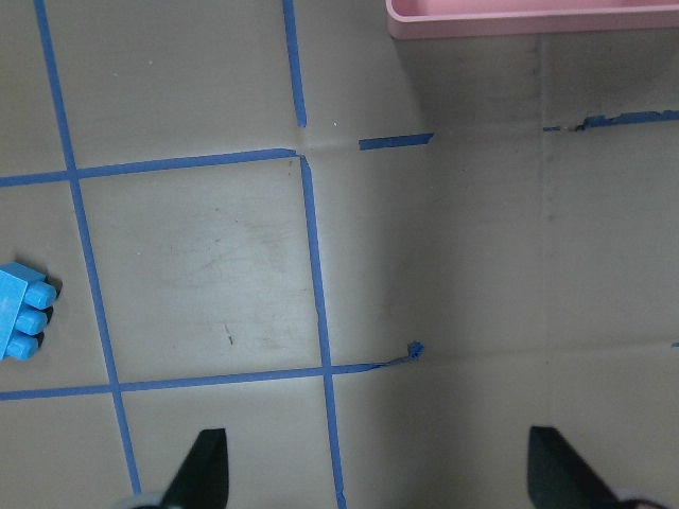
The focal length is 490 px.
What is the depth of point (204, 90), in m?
0.485
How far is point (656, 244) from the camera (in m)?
0.509
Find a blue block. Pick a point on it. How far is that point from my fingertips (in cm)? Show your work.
Where the fingertips would meet: pixel (380, 432), depth ≈ 16.0 cm
Blue block: pixel (27, 294), depth ≈ 50.2 cm
Forward = object depth - fingertip depth = 50.2 - 16.0 = 34.2 cm
Right of the fingertips ≈ -33.7 cm
Down from the fingertips ≈ -1.7 cm
Distance = sqrt(forward^2 + right^2 + down^2) = sqrt(34.2^2 + (-33.7)^2 + (-1.7)^2) = 48.0 cm
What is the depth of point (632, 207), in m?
0.501
